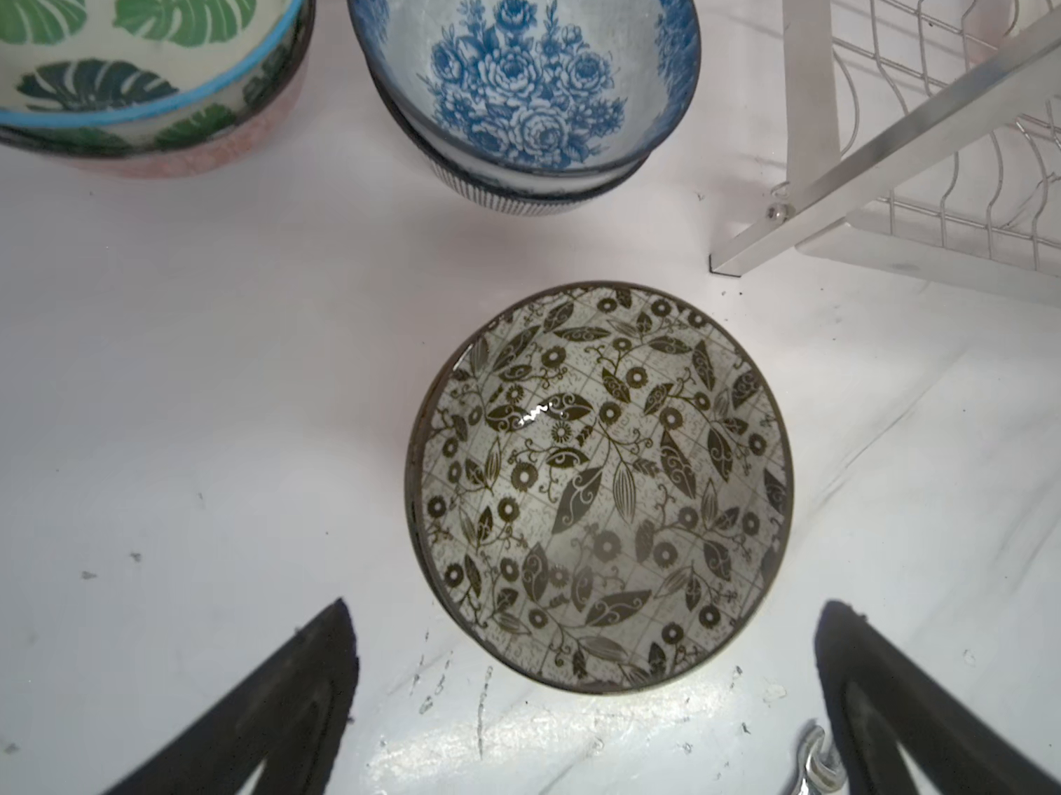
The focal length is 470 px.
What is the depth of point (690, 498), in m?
0.174
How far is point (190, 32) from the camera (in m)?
0.169
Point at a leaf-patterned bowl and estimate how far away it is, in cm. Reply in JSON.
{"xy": [601, 481], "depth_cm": 18.8}
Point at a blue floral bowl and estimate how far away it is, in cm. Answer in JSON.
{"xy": [535, 61], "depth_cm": 20.3}
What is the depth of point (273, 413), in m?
0.180
